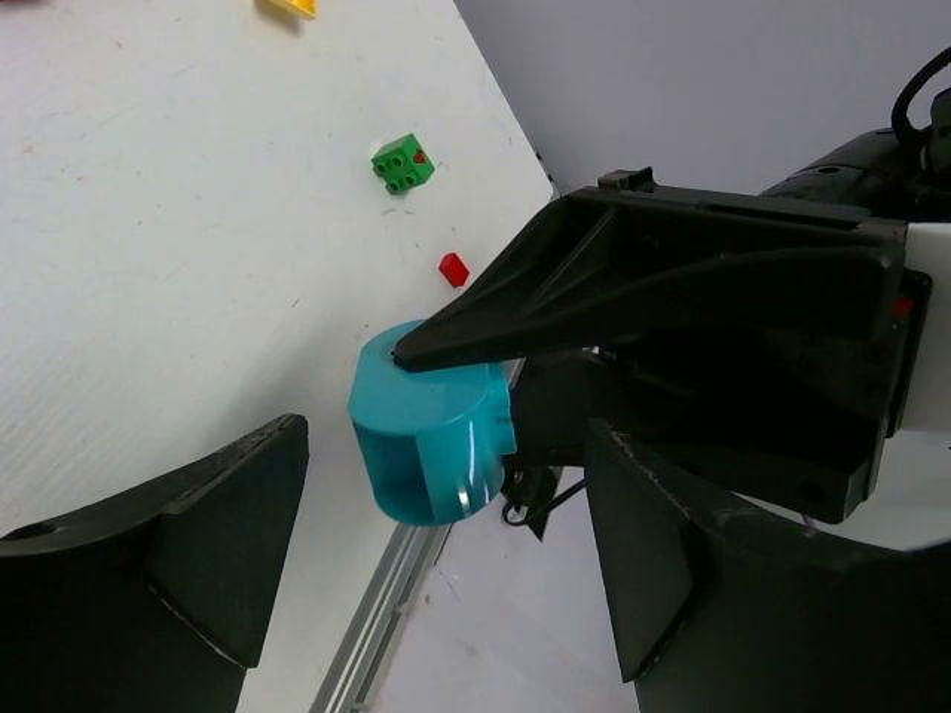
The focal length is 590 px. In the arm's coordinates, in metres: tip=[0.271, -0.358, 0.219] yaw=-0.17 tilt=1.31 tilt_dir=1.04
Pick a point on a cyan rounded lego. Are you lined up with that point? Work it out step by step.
Cyan rounded lego: pixel (434, 430)
Going straight down, the gripper lands at: (443, 427)
Error right in the picture ≈ -0.007 m
Error up in the picture ≈ -0.001 m
Picture right, in the arm's axes = (cos(yaw), sin(yaw)) = (cos(-0.17), sin(-0.17)) = (0.986, -0.169)
Picture up, in the arm's axes = (-sin(yaw), cos(yaw)) = (0.169, 0.986)
Move = error right × picture right + error up × picture up = -0.007 × (0.986, -0.169) + (-0.001) × (0.169, 0.986) = (-0.007, 0.000) m
New position = tip + move = (0.271, -0.358) + (-0.007, 0.000) = (0.264, -0.358) m
Length of the move = √((-0.007)² + 0.000²) = 0.007 m
Lined up (within 0.02 m)? 0.007 < 0.02, so yes
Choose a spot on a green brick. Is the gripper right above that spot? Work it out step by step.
Green brick: pixel (401, 162)
Going straight down, the gripper lands at: (443, 427)
Error right in the picture ≈ 0.148 m, ignoring height (the point only appears left of the landing spot because of the viewpoint)
Error up in the picture ≈ 0.220 m
Picture right, in the arm's axes = (cos(yaw), sin(yaw)) = (cos(-0.17), sin(-0.17)) = (0.986, -0.169)
Picture up, in the arm's axes = (-sin(yaw), cos(yaw)) = (0.169, 0.986)
Move = error right × picture right + error up × picture up = 0.148 × (0.986, -0.169) + 0.220 × (0.169, 0.986) = (0.183, 0.192) m
New position = tip + move = (0.271, -0.358) + (0.183, 0.192) = (0.454, -0.166) m
Length of the move = √(0.183² + 0.192²) = 0.265 m
Lined up (within 0.02 m)? 0.265 ≥ 0.02, so no
